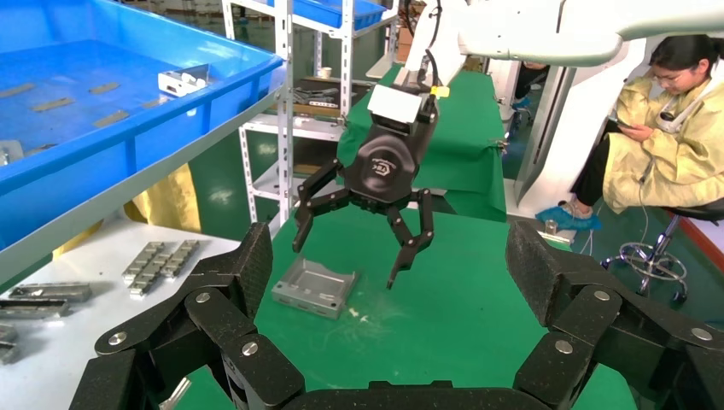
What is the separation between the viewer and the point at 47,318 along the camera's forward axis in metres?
0.54

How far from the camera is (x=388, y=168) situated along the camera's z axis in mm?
347

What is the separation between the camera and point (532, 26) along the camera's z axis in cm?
42.4

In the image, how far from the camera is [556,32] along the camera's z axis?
0.42 m

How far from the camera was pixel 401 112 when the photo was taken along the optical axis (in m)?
0.36

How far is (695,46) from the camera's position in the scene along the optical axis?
4.510 feet

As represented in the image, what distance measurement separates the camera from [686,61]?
1395 mm

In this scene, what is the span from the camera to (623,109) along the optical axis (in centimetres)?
163.9

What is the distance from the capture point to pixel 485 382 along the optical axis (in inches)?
18.13
